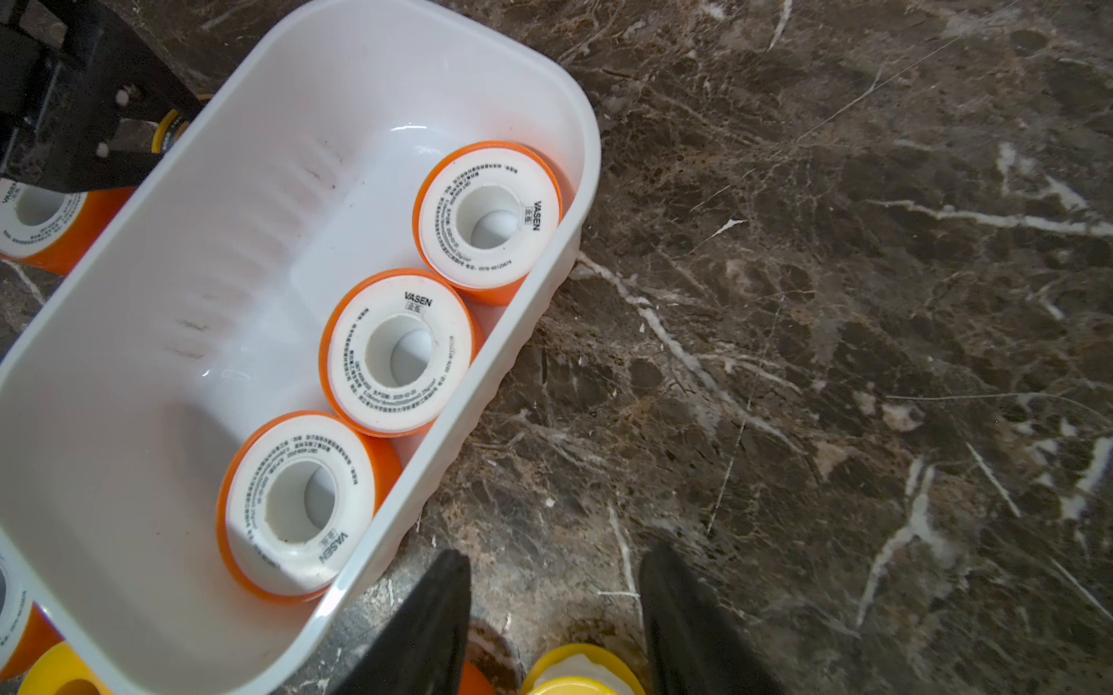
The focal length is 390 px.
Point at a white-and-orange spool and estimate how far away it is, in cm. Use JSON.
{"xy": [488, 208], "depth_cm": 19.5}
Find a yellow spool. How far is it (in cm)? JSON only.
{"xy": [546, 662], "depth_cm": 16.5}
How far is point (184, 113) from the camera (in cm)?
18.0
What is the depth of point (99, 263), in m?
0.156
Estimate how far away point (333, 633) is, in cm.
17.8
